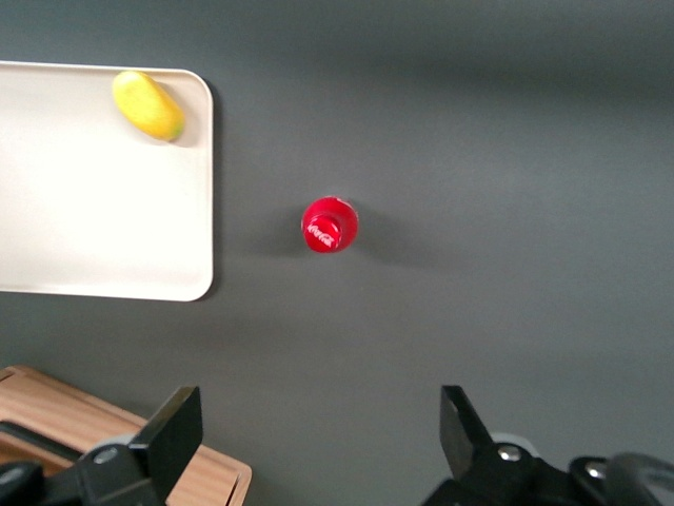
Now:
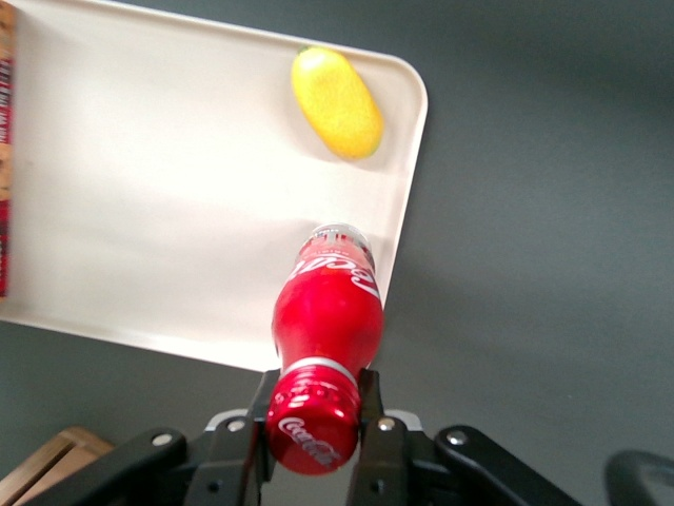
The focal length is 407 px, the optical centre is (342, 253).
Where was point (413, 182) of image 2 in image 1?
[217, 151]
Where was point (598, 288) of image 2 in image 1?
[361, 206]
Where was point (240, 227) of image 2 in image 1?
[109, 198]
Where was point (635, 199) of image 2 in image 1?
[369, 140]
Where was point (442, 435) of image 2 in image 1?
on the gripper
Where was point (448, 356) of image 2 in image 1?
[268, 271]
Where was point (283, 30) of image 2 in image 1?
[114, 63]
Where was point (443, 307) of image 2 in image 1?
[257, 235]
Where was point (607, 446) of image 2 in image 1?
[398, 323]
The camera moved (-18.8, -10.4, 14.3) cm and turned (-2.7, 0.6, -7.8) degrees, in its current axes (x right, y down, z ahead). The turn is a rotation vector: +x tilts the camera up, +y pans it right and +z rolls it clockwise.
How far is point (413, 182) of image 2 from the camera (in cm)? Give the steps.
Same point in image 1: (217, 151)
Lens distortion: small
Corrected for the turn = (217, 151) rotated by (2.7, -0.6, 7.8) degrees = (227, 113)
Disparity in x = 227 - 413 = -186 px
Pixels from centre = 227 - 342 = -115 px
Depth = (focal length · move right - pixels from centre · move ahead) / disparity = (407 · (-18.8) - (-115) · 14.3) / (-186) = (-7651.6 - (-1644.5)) / (-186) = -6007.1 / (-186) = 32.3 cm
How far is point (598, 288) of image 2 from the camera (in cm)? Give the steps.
Same point in image 1: (361, 206)
Lens distortion: small
Corrected for the turn = (361, 206) rotated by (2.7, -0.6, 7.8) degrees = (364, 189)
Disparity in x = 364 - 598 = -234 px
Pixels from centre = 364 - 342 = 22 px
Depth = (focal length · move right - pixels from centre · move ahead) / disparity = (407 · (-18.8) - 22 · 14.3) / (-234) = (-7651.6 - 314.6) / (-234) = -7966.2 / (-234) = 34.0 cm
